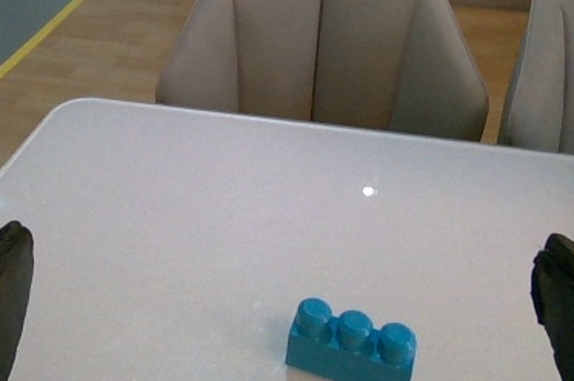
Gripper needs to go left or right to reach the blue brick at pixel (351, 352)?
right

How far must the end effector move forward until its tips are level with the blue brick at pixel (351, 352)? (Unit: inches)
8.9 inches

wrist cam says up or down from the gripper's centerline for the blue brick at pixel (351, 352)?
down

